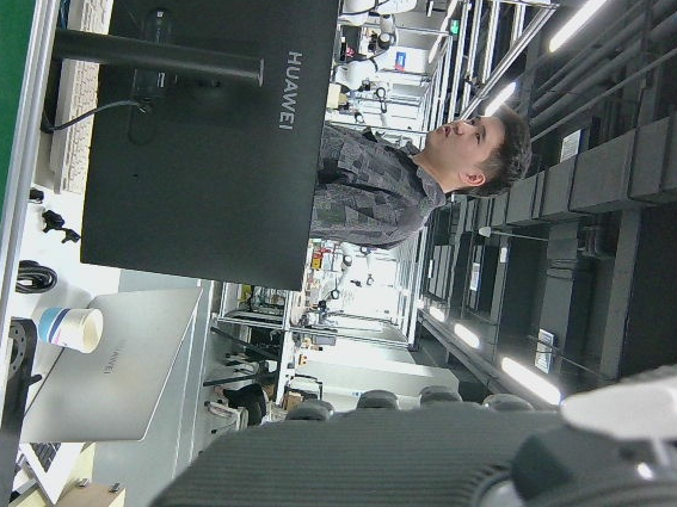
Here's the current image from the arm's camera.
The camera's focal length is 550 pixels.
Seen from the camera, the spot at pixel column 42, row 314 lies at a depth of 32 inches.
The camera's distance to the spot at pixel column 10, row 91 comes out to 12 inches.
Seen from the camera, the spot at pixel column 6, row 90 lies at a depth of 12 inches.
